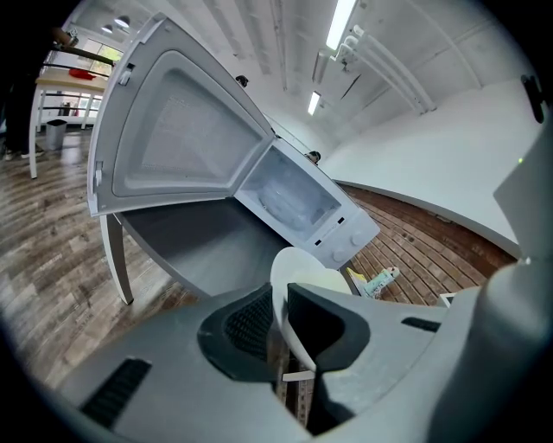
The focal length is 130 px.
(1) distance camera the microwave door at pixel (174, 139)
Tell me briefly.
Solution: About 14.4 cm from the camera.
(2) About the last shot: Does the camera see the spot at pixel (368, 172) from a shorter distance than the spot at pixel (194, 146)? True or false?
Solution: false
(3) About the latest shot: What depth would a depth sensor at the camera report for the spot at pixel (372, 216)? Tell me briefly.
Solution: Approximately 110.1 cm.
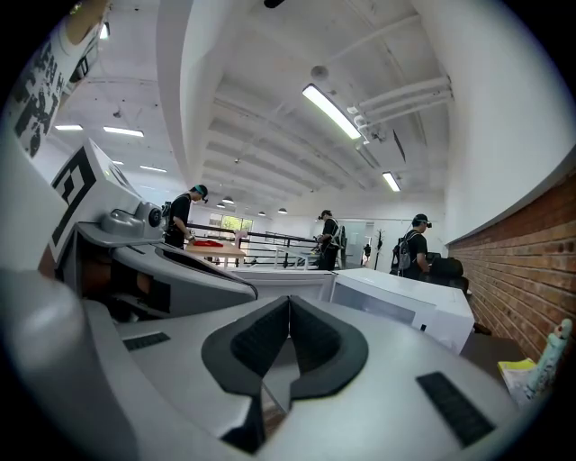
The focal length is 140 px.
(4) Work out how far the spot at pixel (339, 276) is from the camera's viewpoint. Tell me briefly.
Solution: The spot at pixel (339, 276) sits about 46.2 cm away.
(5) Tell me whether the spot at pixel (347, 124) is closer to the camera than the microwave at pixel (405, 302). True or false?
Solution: false
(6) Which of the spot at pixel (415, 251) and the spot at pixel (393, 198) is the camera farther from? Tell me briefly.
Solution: Probably the spot at pixel (393, 198).
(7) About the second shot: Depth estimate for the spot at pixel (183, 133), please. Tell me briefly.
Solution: Roughly 126.3 cm from the viewpoint.
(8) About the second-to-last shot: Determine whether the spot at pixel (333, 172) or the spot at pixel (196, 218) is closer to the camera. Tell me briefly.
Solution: The nearer one is the spot at pixel (196, 218).
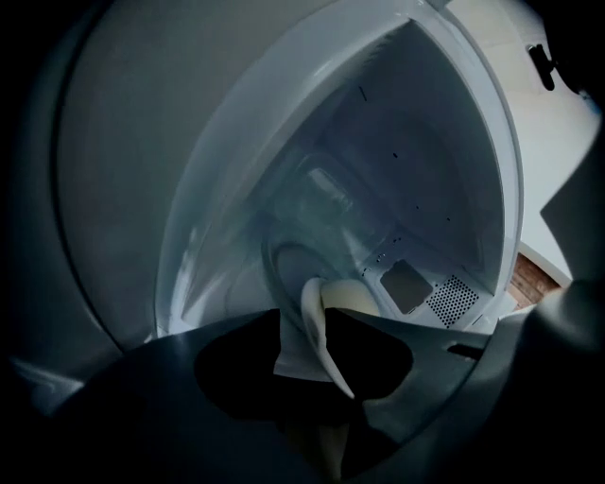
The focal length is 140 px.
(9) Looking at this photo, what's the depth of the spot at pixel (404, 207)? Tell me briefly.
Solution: It's roughly 23.1 cm from the lens.
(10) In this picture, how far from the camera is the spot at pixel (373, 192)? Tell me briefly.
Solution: I'd say 26.5 cm.
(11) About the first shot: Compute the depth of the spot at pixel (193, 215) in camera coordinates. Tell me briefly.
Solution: Depth: 25.5 cm.
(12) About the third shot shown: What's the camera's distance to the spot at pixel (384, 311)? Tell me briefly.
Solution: The depth is 23.4 cm.
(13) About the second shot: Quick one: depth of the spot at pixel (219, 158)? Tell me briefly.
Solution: Roughly 431.9 cm.
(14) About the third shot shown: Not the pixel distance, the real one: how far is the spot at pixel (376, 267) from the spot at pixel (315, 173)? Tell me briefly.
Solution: My estimate is 25.6 cm.
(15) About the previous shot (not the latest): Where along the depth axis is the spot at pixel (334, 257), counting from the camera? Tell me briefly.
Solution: The spot at pixel (334, 257) sits about 242.1 cm away.
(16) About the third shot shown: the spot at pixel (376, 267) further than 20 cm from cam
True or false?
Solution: true
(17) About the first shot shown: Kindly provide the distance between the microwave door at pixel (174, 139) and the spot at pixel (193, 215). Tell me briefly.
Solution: It comes to 15.7 cm.
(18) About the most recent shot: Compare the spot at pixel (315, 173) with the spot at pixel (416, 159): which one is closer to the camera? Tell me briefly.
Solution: That would be the spot at pixel (416, 159).
